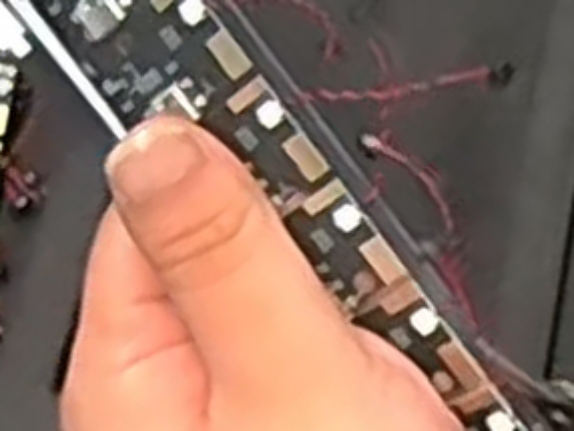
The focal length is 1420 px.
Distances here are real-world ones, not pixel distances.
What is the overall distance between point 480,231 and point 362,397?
0.149 metres

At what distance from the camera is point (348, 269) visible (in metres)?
0.251

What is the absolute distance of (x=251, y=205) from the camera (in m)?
0.242

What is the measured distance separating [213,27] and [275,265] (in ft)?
0.141

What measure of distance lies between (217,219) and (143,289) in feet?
0.078

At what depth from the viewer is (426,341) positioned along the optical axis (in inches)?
9.84

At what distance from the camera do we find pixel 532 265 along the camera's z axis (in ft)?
1.192

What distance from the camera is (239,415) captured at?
0.769 feet

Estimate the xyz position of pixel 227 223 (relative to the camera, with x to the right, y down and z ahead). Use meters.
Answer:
(-0.010, 0.001, 0.238)

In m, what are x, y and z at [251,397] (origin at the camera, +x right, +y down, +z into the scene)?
(-0.006, 0.030, 0.233)

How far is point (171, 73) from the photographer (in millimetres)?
251

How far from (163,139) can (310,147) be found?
2.6 centimetres

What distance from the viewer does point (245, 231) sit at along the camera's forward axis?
0.239 m

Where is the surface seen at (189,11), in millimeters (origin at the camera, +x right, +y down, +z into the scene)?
(-17, -35, 245)

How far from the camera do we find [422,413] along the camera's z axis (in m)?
0.239

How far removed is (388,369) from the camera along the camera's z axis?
0.788ft

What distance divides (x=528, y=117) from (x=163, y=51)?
0.156 m
